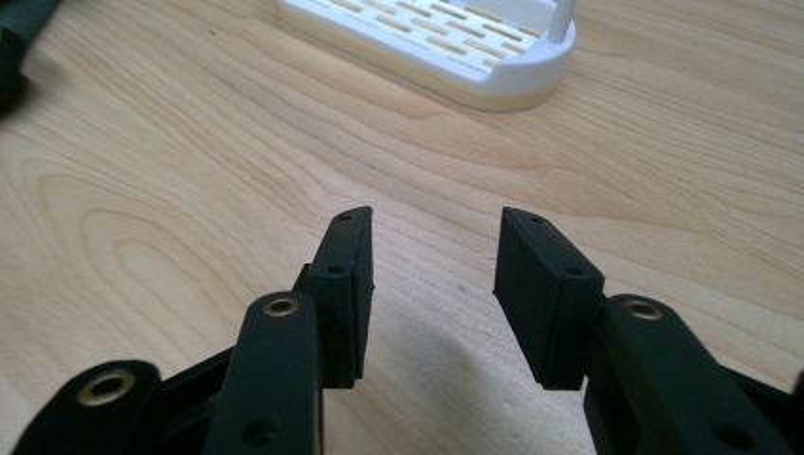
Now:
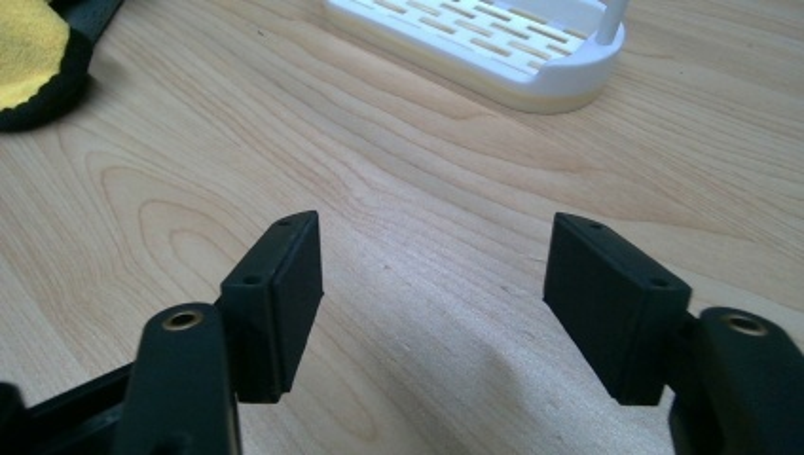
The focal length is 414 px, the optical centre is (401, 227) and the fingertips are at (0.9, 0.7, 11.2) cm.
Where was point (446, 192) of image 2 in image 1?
[403, 193]
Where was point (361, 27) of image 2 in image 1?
[316, 26]
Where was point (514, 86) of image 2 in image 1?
[471, 84]
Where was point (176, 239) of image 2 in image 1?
[122, 250]
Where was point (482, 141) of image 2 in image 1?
[440, 140]
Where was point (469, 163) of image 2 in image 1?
[426, 163]
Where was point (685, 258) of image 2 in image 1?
[636, 252]
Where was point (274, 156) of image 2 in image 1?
[226, 160]
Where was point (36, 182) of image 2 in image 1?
out of view
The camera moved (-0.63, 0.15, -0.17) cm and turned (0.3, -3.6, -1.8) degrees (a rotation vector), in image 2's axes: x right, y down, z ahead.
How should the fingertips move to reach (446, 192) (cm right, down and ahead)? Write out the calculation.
In image 1: (403, 193)
Lens distortion: small
Corrected for the turn = (403, 193) rotated by (-0.3, 3.6, 1.8) degrees = (430, 196)
Disparity in x = 430 - 446 = -16 px
Pixels from centre = 430 - 401 = 29 px
Depth = (focal length * move right - pixels from centre * move ahead) / disparity = (414 * (-0.63) - 29 * (-0.17)) / (-16) = (-260.82 - (-4.93)) / (-16) = -255.89 / (-16) = 16.0 cm
Right of the camera = (x - centre x) * depth / focal length = (446 - 401) * 16.0 / 414 = 1.7 cm
Down from the camera = (y - centre y) * depth / focal length = (192 - 227) * 16.0 / 414 = -1.4 cm
Offset = (right, down, depth) - fingertips = (1.7, -1.4, 16.0) - (0.9, 0.7, 11.2) = (0.8, -2.1, 4.8) cm
Is that point where the fingertips would close? no
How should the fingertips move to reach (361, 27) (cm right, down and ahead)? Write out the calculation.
In image 1: (316, 26)
Lens distortion: small
Corrected for the turn = (316, 26) rotated by (-0.3, 3.6, 1.8) degrees = (349, 29)
Disparity in x = 349 - 361 = -12 px
Pixels from centre = 349 - 401 = -52 px
Depth = (focal length * move right - pixels from centre * move ahead) / disparity = (414 * (-0.63) - (-52) * (-0.17)) / (-12) = (-260.82 - 8.84) / (-12) = -269.66 / (-12) = 22.5 cm
Right of the camera = (x - centre x) * depth / focal length = (361 - 401) * 22.5 / 414 = -2.2 cm
Down from the camera = (y - centre y) * depth / focal length = (27 - 227) * 22.5 / 414 = -10.9 cm
Offset = (right, down, depth) - fingertips = (-2.2, -10.9, 22.5) - (0.9, 0.7, 11.2) = (-3.1, -11.6, 11.3) cm
Is that point where the fingertips would close? no
